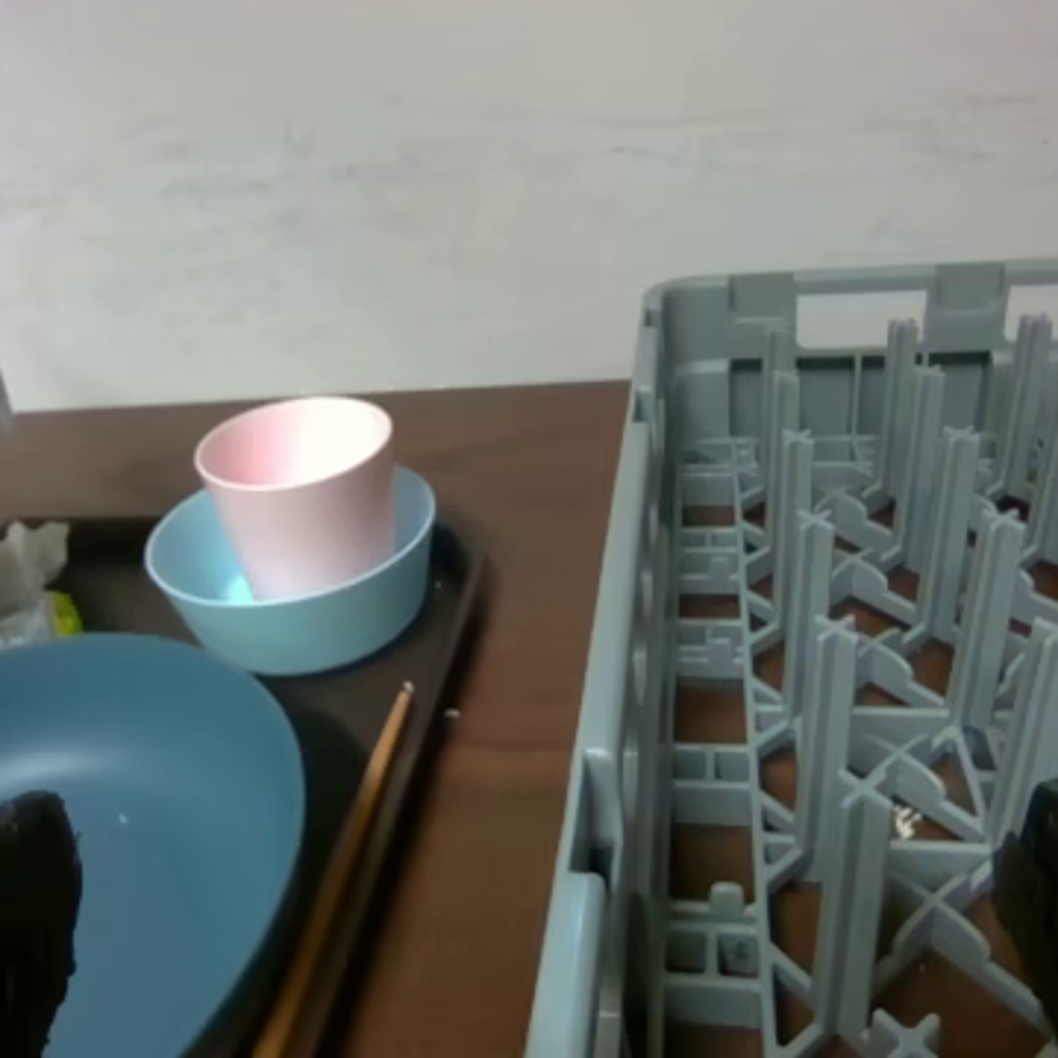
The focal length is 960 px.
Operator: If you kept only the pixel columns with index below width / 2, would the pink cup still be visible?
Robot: Yes
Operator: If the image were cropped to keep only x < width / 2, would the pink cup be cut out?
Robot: No
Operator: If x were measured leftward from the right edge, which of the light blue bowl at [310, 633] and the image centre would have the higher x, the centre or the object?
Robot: The object
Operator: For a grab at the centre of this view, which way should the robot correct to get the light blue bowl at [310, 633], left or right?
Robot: Left
